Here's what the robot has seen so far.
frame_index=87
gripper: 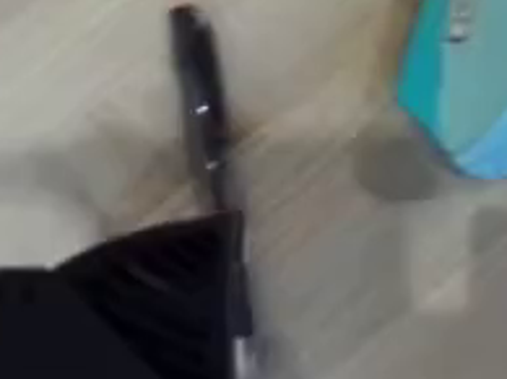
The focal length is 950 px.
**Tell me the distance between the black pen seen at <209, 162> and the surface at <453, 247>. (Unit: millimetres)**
My estimate is 101 mm.

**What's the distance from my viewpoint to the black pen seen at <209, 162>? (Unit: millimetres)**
That's 361 mm.

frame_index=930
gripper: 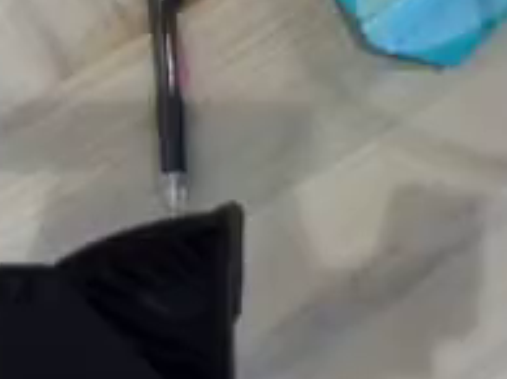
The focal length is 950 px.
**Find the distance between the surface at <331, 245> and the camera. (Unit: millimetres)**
423 mm or so.

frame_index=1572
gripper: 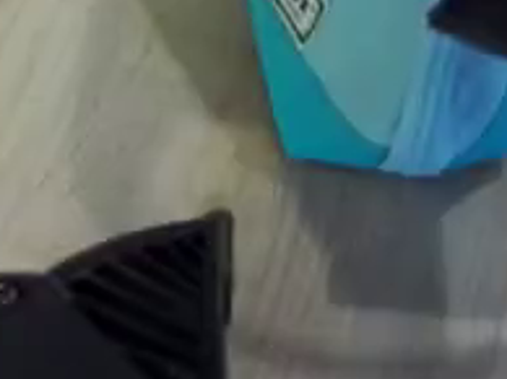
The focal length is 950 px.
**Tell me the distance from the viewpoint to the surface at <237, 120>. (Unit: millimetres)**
It's 300 mm away.

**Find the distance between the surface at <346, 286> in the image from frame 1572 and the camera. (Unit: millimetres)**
About 275 mm from the camera.

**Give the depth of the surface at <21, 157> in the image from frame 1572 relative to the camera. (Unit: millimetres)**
Its depth is about 282 mm.

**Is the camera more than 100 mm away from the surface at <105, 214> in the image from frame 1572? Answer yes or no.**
yes

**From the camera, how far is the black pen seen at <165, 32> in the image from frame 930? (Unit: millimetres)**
Looks like 404 mm.

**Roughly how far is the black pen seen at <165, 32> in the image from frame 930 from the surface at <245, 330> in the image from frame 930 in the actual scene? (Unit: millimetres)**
They're about 135 mm apart.

